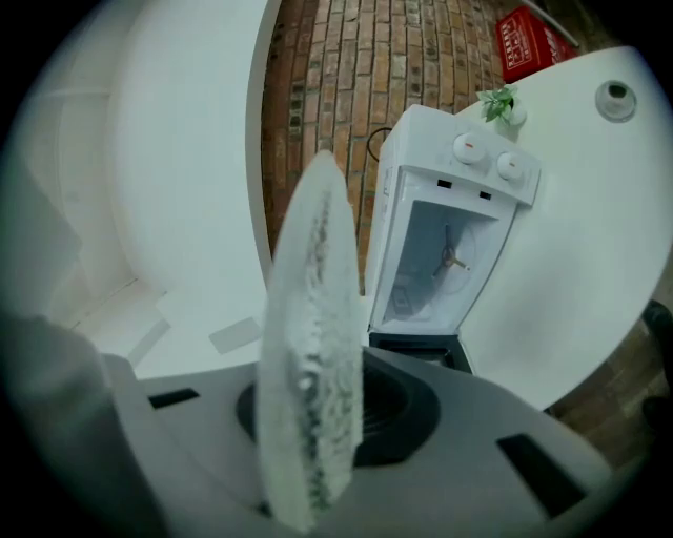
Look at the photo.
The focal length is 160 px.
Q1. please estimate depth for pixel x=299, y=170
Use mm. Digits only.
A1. 531

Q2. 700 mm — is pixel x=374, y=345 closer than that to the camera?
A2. yes

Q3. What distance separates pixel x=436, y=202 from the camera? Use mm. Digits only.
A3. 213

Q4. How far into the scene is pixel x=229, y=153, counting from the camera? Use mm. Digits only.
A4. 380

